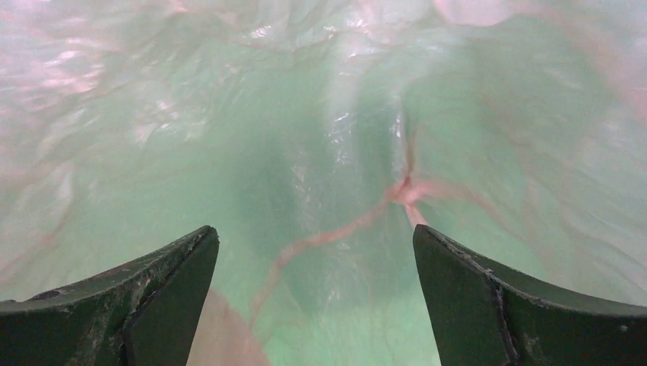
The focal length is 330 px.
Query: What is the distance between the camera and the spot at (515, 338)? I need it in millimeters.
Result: 72
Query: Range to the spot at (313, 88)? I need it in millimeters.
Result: 264
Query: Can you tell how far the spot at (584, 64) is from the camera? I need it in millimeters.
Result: 251
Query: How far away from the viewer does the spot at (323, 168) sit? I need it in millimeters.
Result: 264
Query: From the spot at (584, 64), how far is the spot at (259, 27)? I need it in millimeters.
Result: 256
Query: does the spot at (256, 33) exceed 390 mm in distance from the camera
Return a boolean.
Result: false
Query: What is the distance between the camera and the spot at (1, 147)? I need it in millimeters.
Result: 278
